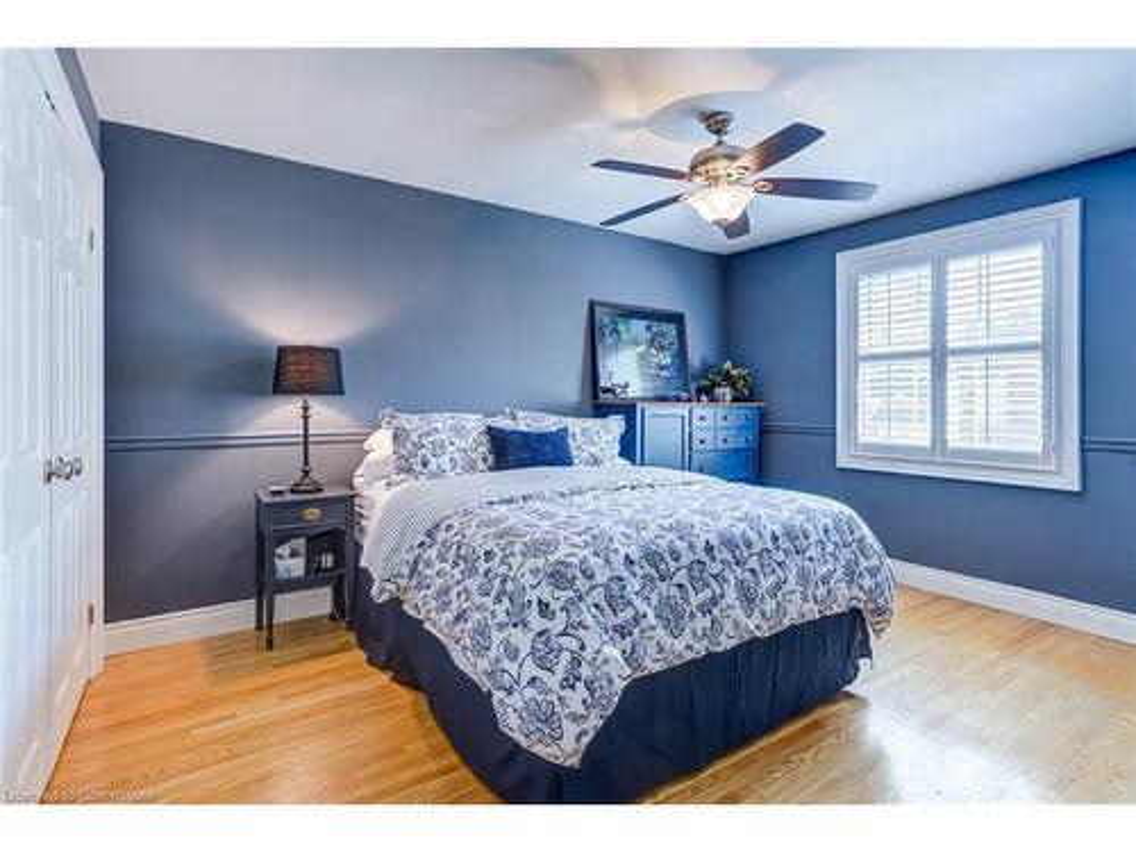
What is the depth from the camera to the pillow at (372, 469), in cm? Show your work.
Opposite edges: (355, 472), (392, 472)
True size across the view ≈ 19.5 cm
Size in pixels = 392 - 355 = 37 px
Focal length ≈ 580 px
Distance from the camera = focal length · true size / size in pixels = 580 · 19.5 / 37 = 305.7 cm
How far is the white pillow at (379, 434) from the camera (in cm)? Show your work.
Opposite edges: (382, 409), (377, 451)
True size across the view ≈ 23.1 cm
Size in pixels = √((382 - 377)² + (451 - 409)²) = 42 px
Distance from the camera = focal length · true size / size in pixels = 580 · 23.1 / 42 = 319.0 cm
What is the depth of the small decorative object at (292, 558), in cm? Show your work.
Opposite edges: (290, 539), (290, 579)
True size across the view ≈ 19.7 cm
Size in pixels = 579 - 539 = 40 px
Distance from the camera = focal length · true size / size in pixels = 580 · 19.7 / 40 = 285.6 cm
